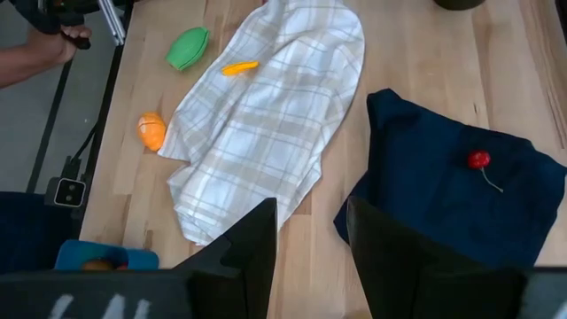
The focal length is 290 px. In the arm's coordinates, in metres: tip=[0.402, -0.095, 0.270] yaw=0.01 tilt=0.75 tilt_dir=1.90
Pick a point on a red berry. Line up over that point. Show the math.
Red berry: pixel (479, 158)
Spot straight below the gripper: (359, 245)
Gap right in the image ~ 0.144 m
Gap up in the image ~ 0.094 m
Image right, in the arm's axes = (cos(yaw), sin(yaw)) = (cos(0.01), sin(0.01)) = (1.000, 0.010)
Image up, in the arm's axes = (-sin(yaw), cos(yaw)) = (-0.010, 1.000)
Move = gap right * image right + gap up * image up = 0.144 * (1.000, 0.010) + 0.094 * (-0.010, 1.000) = (0.143, 0.095) m
New position = tip + move = (0.402, -0.095) + (0.143, 0.095) = (0.545, 0.000) m
Length of the move = sqrt(0.143**2 + 0.095**2) = 0.172 m
Lined up to begin with (within 0.02 m)? 0.172 >= 0.02, so no
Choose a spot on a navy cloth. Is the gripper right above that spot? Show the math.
Navy cloth: pixel (420, 184)
Spot straight below the gripper: (359, 245)
Gap right in the image ~ 0.076 m
Gap up in the image ~ 0.066 m
Image right, in the arm's axes = (cos(yaw), sin(yaw)) = (cos(0.01), sin(0.01)) = (1.000, 0.010)
Image up, in the arm's axes = (-sin(yaw), cos(yaw)) = (-0.010, 1.000)
Move = gap right * image right + gap up * image up = 0.076 * (1.000, 0.010) + 0.066 * (-0.010, 1.000) = (0.075, 0.067) m
New position = tip + move = (0.402, -0.095) + (0.075, 0.067) = (0.477, -0.028) m
Length of the move = sqrt(0.075**2 + 0.067**2) = 0.101 m
Lined up (within 0.02 m)? 0.101 >= 0.02, so no
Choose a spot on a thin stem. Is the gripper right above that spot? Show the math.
Thin stem: pixel (489, 182)
Spot straight below the gripper: (359, 245)
Gap right in the image ~ 0.154 m
Gap up in the image ~ 0.067 m
Image right, in the arm's axes = (cos(yaw), sin(yaw)) = (cos(0.01), sin(0.01)) = (1.000, 0.010)
Image up, in the arm's axes = (-sin(yaw), cos(yaw)) = (-0.010, 1.000)
Move = gap right * image right + gap up * image up = 0.154 * (1.000, 0.010) + 0.067 * (-0.010, 1.000) = (0.153, 0.069) m
New position = tip + move = (0.402, -0.095) + (0.153, 0.069) = (0.555, -0.026) m
Length of the move = sqrt(0.153**2 + 0.069**2) = 0.168 m
Lined up (within 0.02 m)? 0.168 >= 0.02, so no
